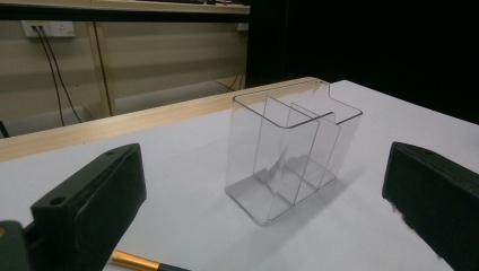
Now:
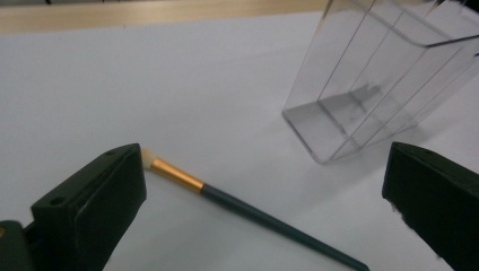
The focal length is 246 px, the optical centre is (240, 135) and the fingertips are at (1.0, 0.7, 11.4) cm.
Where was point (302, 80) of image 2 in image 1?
[232, 161]
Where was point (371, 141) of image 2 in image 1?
[300, 198]
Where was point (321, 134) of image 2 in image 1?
[259, 201]
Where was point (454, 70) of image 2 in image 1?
[329, 134]
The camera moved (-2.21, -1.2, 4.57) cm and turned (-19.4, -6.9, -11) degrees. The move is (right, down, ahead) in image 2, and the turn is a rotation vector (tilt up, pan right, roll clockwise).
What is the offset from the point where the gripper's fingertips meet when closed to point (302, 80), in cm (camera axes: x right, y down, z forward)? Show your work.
Same point in image 1: (232, 161)
Lens distortion: small
Without the rotation = (232, 161) rotated by (19.4, 6.9, 11) degrees = (265, 78)
Shift in x = 265 - 302 = -37 px
Pixels from centre = 265 - 240 = 25 px
Depth = (focal length * move right - pixels from centre * move ahead) / shift = (246 * (-2.21) - 25 * 4.57) / (-37) = (-543.66 - 114.25) / (-37) = -657.91 / (-37) = 17.8 cm
Right of the camera = (x - centre x) * depth / focal length = (302 - 240) * 17.8 / 246 = 4.5 cm
Down from the camera = (y - centre y) * depth / focal length = (80 - 135) * 17.8 / 246 = -4.0 cm
Offset = (right, down, depth) - fingertips = (4.5, -4.0, 17.8) - (1.0, 0.7, 11.4) = (3.5, -4.7, 6.4) cm
Is that point where the fingertips would close? no
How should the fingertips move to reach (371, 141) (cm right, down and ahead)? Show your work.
Same point in image 1: (300, 198)
Lens distortion: small
Without the rotation = (300, 198) rotated by (19.4, 6.9, 11) degrees = (324, 128)
Shift in x = 324 - 371 = -47 px
Pixels from centre = 324 - 240 = 84 px
Depth = (focal length * move right - pixels from centre * move ahead) / shift = (246 * (-2.21) - 84 * 4.57) / (-47) = (-543.66 - 383.88) / (-47) = -927.54 / (-47) = 19.7 cm
Right of the camera = (x - centre x) * depth / focal length = (371 - 240) * 19.7 / 246 = 10.5 cm
Down from the camera = (y - centre y) * depth / focal length = (141 - 135) * 19.7 / 246 = 0.5 cm
Offset = (right, down, depth) - fingertips = (10.5, 0.5, 19.7) - (1.0, 0.7, 11.4) = (9.5, -0.2, 8.3) cm
Is that point where the fingertips would close? no
